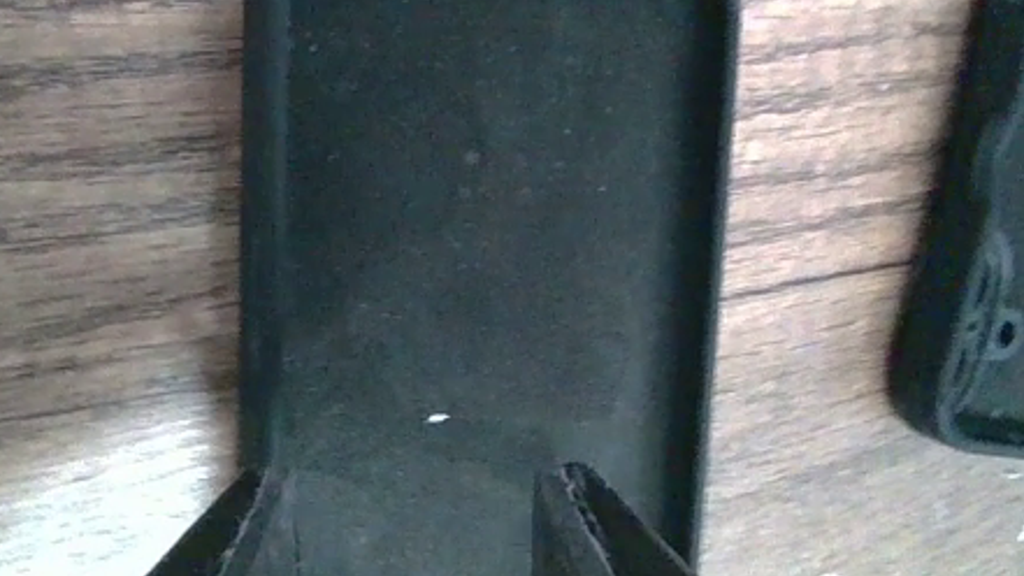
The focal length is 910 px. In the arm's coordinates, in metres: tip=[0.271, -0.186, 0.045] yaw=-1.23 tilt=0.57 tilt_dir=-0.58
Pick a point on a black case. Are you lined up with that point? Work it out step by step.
Black case: at (1018, 361)
Spot straight below the gripper: (303, 417)
Error right in the image ≈ 0.164 m
Error up in the image ≈ -0.015 m (measured parallel to the ground, though from here the point appears above the landing spot)
Image right, in the arm's axes = (cos(yaw), sin(yaw)) = (cos(-1.23), sin(-1.23)) = (0.334, -0.942)
Image up, in the arm's axes = (-sin(yaw), cos(yaw)) = (0.942, 0.334)
Move = error right * image right + error up * image up = 0.164 * (0.334, -0.942) + (-0.015) * (0.942, 0.334) = (0.041, -0.159) m
Goal = tip + move = (0.271, -0.186) + (0.041, -0.159) = (0.312, -0.345) m
Distance to move = sqrt(0.041^2 + (-0.159)^2) = 0.164 m
Lined up (within 0.02 m)? 0.164 >= 0.02, so no
